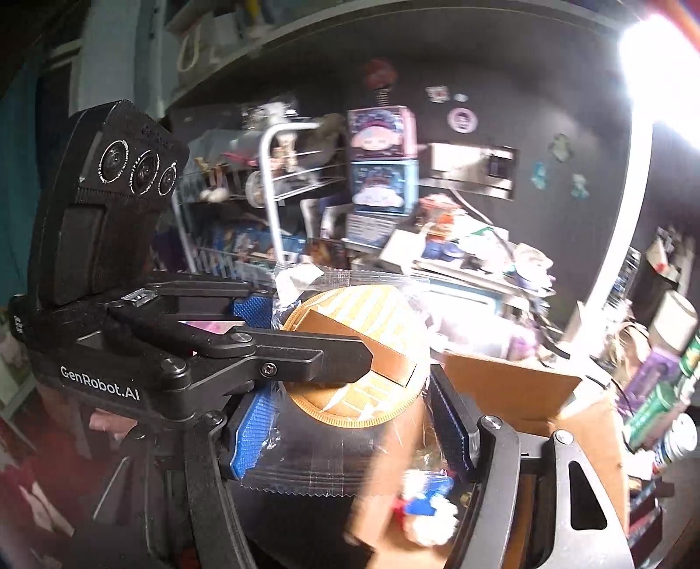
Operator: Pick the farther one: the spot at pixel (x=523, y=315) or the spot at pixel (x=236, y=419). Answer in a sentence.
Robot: Of the spot at pixel (x=523, y=315) and the spot at pixel (x=236, y=419), the one with the larger depth is the spot at pixel (x=523, y=315).
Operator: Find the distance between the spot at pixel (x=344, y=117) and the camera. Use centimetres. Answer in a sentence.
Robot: In camera coordinates, the spot at pixel (x=344, y=117) has a depth of 44.6 cm.
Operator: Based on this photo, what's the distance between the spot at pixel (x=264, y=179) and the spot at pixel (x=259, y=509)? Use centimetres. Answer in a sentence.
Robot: Going straight from the spot at pixel (x=264, y=179) to the spot at pixel (x=259, y=509) covers 44.2 cm.
